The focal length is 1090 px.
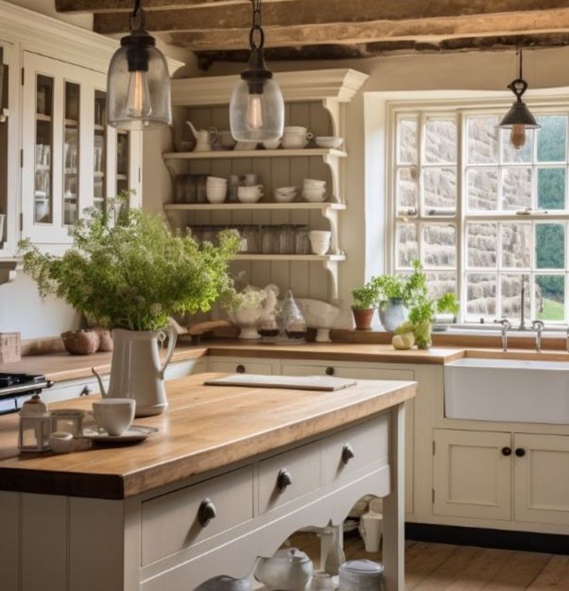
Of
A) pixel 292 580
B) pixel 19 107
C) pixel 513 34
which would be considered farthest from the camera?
pixel 513 34

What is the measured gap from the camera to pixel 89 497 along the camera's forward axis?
7.66ft

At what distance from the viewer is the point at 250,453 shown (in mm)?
2846

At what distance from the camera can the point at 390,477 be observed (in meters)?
4.07

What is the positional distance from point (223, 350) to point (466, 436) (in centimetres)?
137

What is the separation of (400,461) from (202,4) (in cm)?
242

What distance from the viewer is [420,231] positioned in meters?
6.66

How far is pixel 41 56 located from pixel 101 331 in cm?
145

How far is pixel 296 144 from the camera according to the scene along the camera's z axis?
635cm

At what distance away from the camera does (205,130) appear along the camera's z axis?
660cm

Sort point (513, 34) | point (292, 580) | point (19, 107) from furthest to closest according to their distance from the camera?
point (513, 34), point (19, 107), point (292, 580)

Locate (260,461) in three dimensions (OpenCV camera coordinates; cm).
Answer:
(-6, 46, 301)

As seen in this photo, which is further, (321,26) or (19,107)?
(321,26)

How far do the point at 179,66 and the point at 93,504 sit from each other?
407cm

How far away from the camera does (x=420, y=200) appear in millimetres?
6660

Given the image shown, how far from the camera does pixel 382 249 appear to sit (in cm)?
670

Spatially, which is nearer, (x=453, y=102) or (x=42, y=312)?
(x=42, y=312)

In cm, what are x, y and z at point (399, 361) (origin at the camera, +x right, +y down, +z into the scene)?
(59, 34, 564)

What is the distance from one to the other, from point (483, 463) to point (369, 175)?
6.28ft

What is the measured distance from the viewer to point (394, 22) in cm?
549

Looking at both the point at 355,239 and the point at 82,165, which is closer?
the point at 82,165

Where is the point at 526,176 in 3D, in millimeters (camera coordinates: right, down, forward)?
(1434, -704, 6469)

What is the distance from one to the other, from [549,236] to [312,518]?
3.60 m
